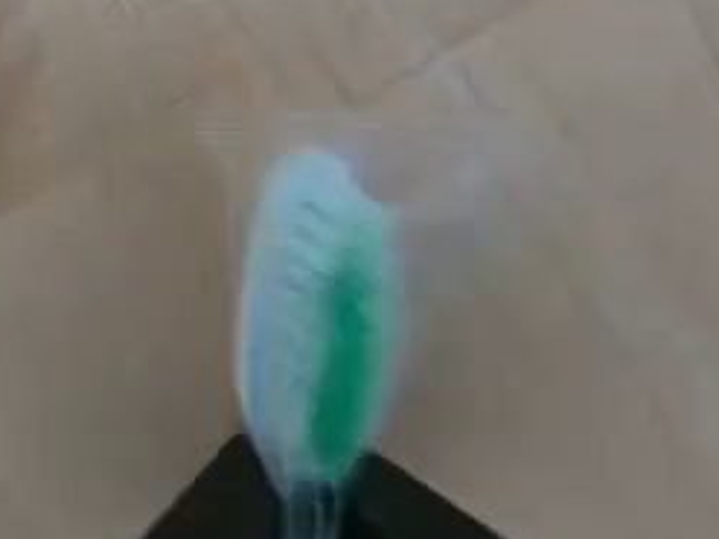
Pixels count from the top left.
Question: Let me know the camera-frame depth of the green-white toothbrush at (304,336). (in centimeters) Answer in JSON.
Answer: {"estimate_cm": 10.3}

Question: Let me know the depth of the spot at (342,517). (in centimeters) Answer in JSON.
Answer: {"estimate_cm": 9.1}

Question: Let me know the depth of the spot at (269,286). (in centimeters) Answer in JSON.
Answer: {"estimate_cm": 10.2}

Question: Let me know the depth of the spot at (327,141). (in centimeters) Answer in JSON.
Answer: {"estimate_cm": 10.0}

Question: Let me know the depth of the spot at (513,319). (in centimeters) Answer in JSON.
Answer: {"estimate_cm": 10.7}

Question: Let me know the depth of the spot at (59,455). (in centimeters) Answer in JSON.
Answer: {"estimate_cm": 10.0}

